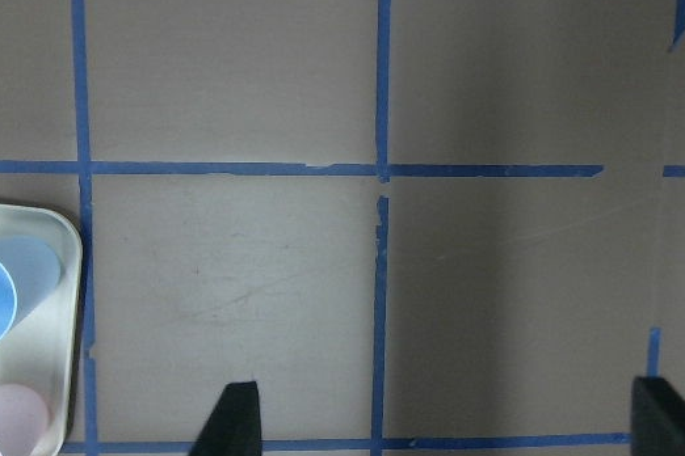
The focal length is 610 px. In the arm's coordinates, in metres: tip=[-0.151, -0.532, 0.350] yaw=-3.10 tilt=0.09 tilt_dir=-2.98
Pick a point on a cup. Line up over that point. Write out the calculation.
Cup: at (16, 270)
Going straight down, the gripper lands at: (371, 203)
Error right in the picture ≈ -0.266 m
Error up in the picture ≈ -0.038 m
Picture right, in the arm's axes = (cos(yaw), sin(yaw)) = (cos(-3.10), sin(-3.10)) = (-0.999, -0.042)
Picture up, in the arm's axes = (-sin(yaw), cos(yaw)) = (0.042, -0.999)
Move = error right * picture right + error up * picture up = -0.266 * (-0.999, -0.042) + (-0.038) * (0.042, -0.999) = (0.264, 0.049) m
Target = tip + move = (-0.151, -0.532) + (0.264, 0.049) = (0.113, -0.483) m
Length of the move = sqrt(0.264^2 + 0.049^2) = 0.269 m
Lined up to begin with (within 0.02 m)? 0.269 >= 0.02, so no
